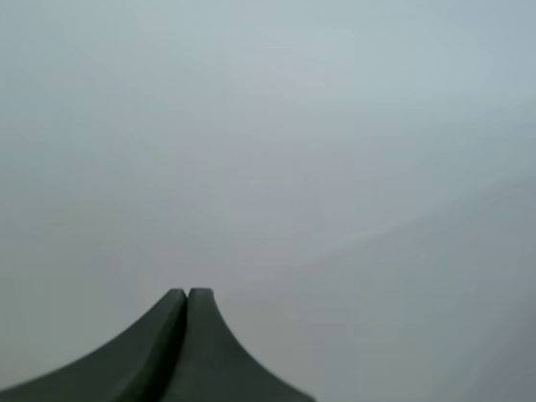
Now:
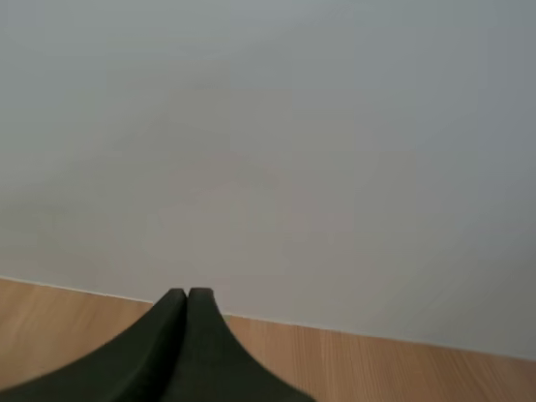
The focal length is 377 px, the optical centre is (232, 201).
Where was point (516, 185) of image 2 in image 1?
out of view
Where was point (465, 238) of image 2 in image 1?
out of view
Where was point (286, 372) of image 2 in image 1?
out of view
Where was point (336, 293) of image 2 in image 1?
out of view
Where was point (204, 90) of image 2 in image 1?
hidden
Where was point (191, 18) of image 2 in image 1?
[120, 306]
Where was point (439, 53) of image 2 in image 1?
[302, 345]
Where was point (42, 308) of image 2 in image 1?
out of view
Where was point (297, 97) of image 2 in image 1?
hidden
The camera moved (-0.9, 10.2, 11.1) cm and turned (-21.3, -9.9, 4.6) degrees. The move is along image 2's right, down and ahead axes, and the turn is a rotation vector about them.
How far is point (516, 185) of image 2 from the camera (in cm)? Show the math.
In image 1: out of view, so can't triangulate
Depth by eye ≈ 32.2 cm
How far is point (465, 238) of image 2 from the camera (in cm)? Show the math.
In image 1: out of view, so can't triangulate
Depth by eye ≈ 35.6 cm
